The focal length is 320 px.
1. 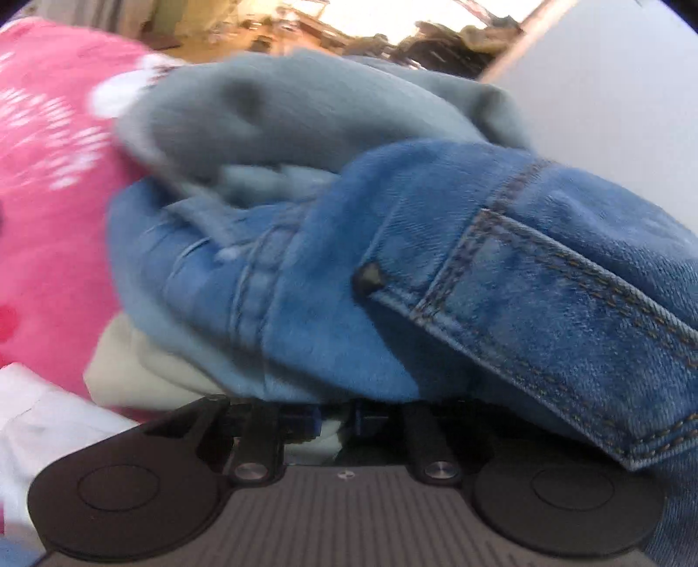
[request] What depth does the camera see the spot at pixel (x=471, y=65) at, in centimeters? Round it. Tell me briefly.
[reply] Around 106 cm.
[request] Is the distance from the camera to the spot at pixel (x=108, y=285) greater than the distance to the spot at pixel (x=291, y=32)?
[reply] no
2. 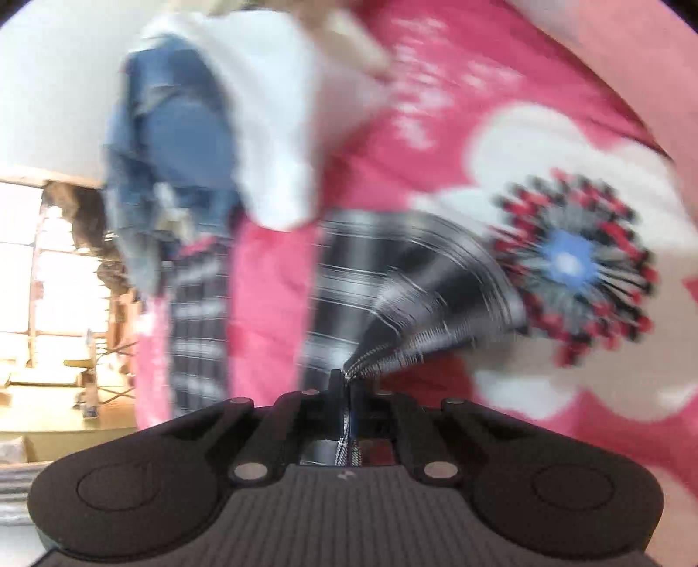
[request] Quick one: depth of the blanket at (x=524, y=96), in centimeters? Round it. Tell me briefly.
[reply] 19 cm, roughly.
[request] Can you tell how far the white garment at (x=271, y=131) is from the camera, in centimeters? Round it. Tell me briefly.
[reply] Around 27 cm.
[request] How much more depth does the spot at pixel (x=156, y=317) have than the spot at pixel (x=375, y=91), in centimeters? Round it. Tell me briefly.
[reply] By about 30 cm.
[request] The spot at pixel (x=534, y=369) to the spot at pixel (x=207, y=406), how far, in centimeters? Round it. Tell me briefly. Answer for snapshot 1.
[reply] Around 8 cm, point to point.
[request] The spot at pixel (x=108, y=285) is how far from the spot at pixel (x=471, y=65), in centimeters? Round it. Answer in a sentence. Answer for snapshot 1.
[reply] They're about 150 cm apart.
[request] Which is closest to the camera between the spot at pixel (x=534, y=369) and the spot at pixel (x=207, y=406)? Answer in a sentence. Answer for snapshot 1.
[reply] The spot at pixel (x=534, y=369) is closest.
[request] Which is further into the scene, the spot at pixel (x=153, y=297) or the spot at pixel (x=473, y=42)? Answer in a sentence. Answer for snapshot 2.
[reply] The spot at pixel (x=153, y=297) is further away.
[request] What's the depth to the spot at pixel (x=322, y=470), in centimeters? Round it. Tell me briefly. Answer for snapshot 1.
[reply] 6 cm from the camera.
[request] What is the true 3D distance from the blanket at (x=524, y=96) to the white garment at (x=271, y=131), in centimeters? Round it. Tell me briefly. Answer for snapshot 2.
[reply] About 23 cm.
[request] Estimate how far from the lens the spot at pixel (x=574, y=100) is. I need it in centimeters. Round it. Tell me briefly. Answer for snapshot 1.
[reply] About 70 cm from the camera.
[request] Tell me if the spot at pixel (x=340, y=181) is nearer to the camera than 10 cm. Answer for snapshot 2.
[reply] no
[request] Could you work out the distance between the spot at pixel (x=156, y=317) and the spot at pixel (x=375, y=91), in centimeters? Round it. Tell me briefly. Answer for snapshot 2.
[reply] 56 cm or so.
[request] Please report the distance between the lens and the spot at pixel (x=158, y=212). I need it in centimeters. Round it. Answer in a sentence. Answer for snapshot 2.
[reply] That's 45 cm.
